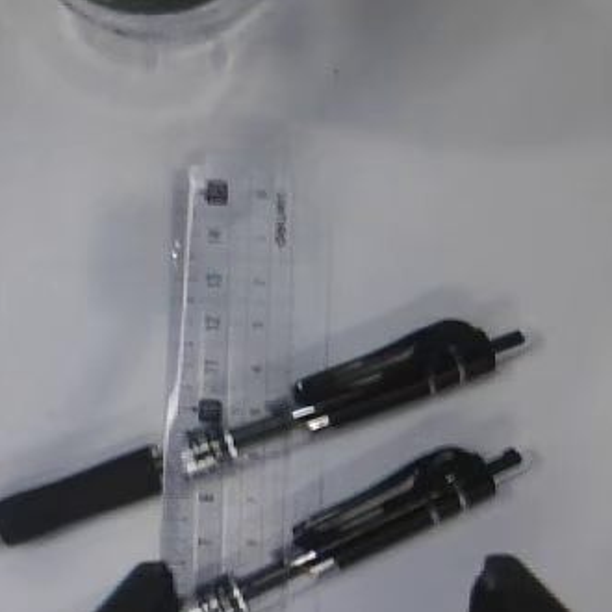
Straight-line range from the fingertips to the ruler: 0.115 metres.
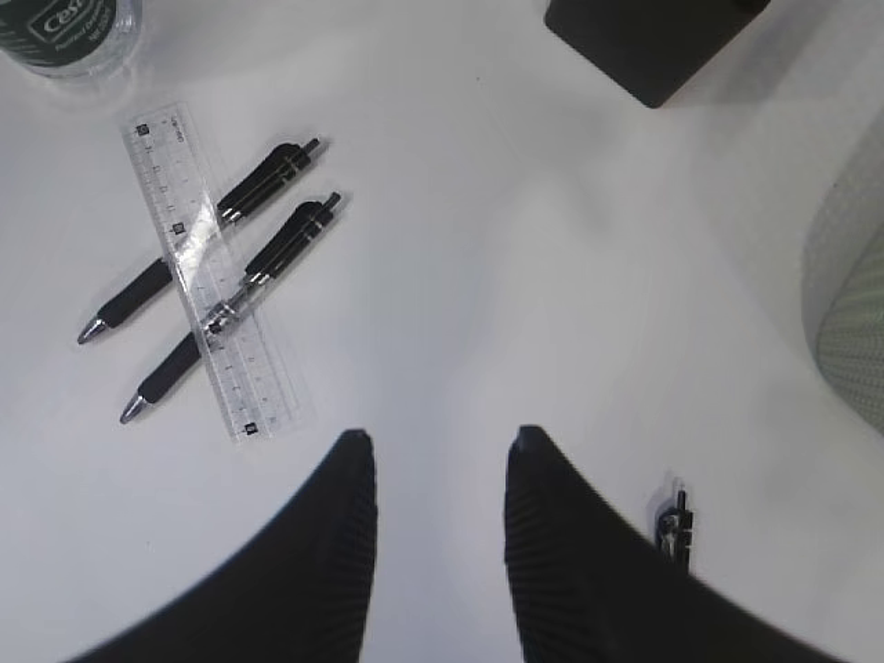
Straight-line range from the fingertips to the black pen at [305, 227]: 0.226 metres.
